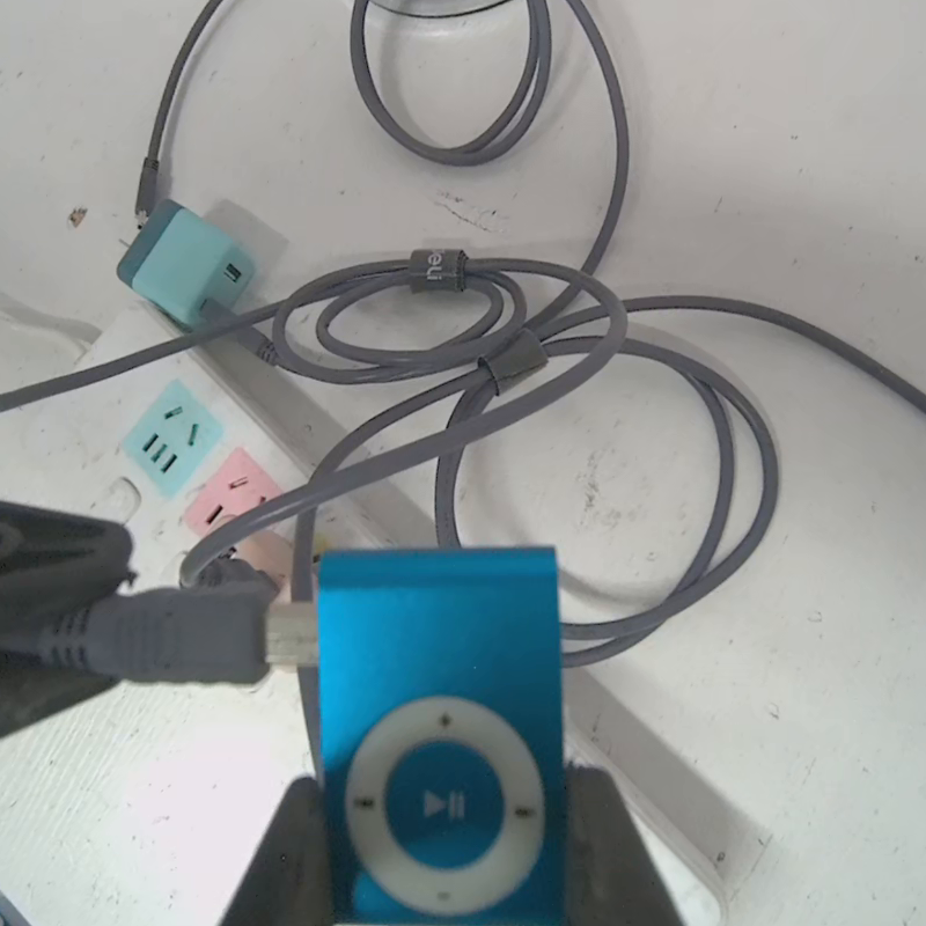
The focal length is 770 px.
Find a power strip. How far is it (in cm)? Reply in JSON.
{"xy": [147, 418], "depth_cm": 31.5}
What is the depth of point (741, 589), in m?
0.27
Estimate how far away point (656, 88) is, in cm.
33.1
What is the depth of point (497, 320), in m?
0.32
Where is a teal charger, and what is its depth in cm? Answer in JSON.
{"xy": [190, 263], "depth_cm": 33.4}
